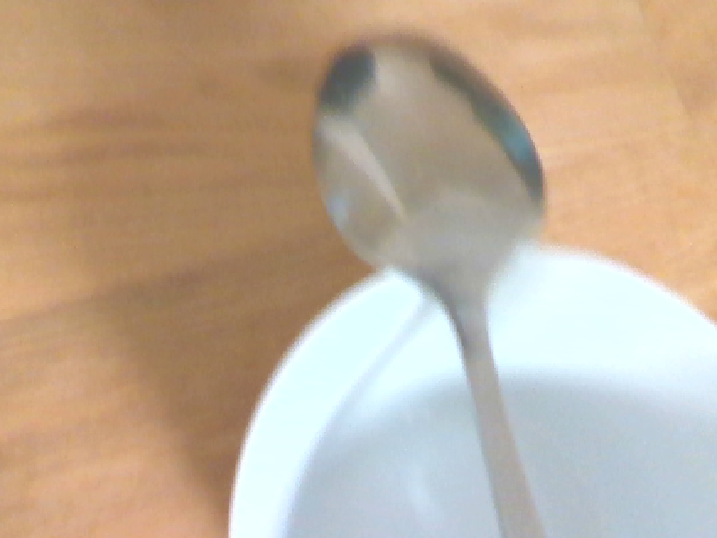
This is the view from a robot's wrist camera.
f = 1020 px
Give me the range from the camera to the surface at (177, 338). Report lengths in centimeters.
26.6
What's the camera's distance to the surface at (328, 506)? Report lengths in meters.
0.252
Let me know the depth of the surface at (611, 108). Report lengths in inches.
11.8
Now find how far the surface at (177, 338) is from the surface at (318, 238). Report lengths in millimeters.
46
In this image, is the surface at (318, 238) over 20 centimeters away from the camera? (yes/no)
Yes.
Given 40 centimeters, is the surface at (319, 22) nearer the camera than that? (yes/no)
Yes.
